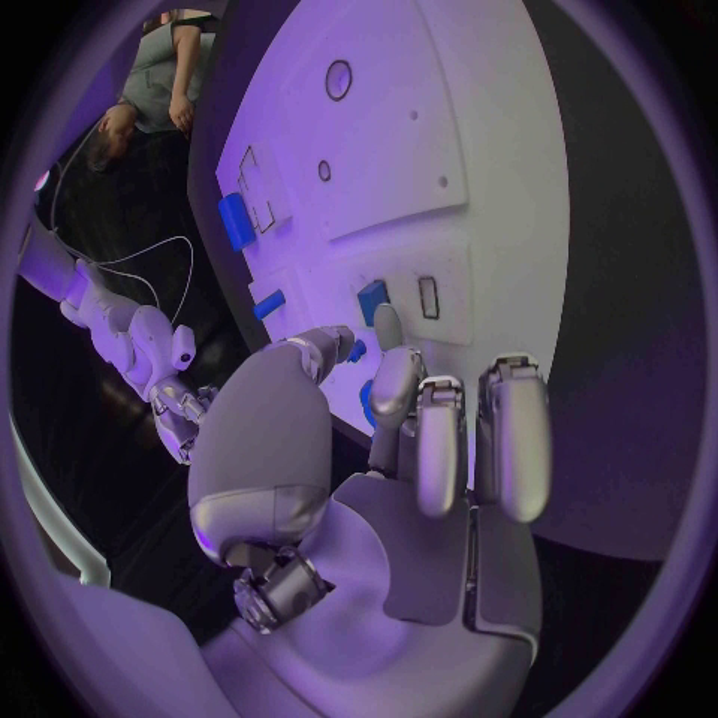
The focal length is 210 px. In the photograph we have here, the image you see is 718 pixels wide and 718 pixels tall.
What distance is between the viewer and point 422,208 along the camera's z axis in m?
0.093

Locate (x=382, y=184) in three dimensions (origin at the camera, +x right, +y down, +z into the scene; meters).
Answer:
(0.011, -0.079, 0.099)

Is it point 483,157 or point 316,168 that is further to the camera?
point 316,168

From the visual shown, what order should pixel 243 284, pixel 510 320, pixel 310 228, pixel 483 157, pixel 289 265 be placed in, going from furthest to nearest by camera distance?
pixel 243 284 > pixel 289 265 > pixel 310 228 > pixel 510 320 > pixel 483 157

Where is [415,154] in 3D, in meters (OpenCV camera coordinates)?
(0.026, -0.082, 0.080)

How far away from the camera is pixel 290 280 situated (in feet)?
0.684

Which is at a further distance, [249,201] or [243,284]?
[243,284]

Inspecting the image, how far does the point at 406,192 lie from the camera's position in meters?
0.093

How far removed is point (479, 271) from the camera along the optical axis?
3.79 inches

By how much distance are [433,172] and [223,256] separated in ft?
1.431

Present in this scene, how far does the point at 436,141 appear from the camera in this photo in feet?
0.234

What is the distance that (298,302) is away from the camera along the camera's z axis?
219mm

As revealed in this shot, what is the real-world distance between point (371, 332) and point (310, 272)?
0.259 ft

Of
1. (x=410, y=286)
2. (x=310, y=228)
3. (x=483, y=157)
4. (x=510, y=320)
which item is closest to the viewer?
(x=483, y=157)

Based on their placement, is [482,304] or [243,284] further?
[243,284]

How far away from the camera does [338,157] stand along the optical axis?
0.105m

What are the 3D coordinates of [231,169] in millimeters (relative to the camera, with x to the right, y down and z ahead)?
(-173, -199, 189)

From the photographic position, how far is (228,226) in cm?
20.0

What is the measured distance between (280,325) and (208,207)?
285mm

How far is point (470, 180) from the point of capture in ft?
0.248

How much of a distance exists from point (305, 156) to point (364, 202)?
0.061 metres

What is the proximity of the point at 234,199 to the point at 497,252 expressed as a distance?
0.272 m

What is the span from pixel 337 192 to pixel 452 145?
3.08 inches
